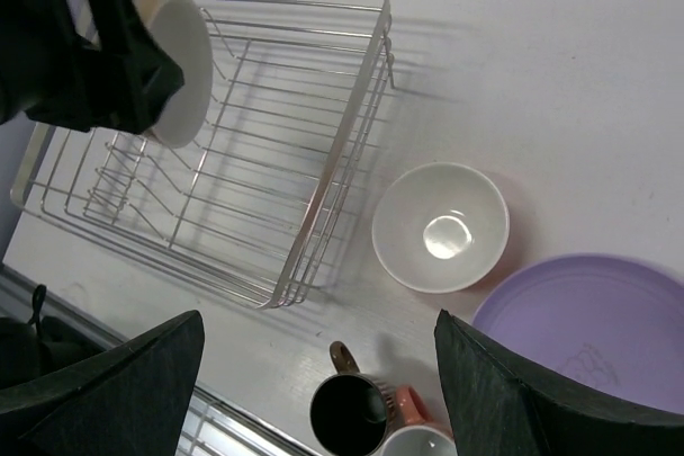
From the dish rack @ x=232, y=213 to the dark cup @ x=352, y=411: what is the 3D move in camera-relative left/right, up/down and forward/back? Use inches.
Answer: 5.6 to the right / 7.8 down / 5.2 back
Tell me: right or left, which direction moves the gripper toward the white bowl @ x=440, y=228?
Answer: right
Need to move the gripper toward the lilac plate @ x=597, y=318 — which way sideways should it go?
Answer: right
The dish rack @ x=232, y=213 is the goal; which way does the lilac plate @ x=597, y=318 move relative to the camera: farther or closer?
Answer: farther
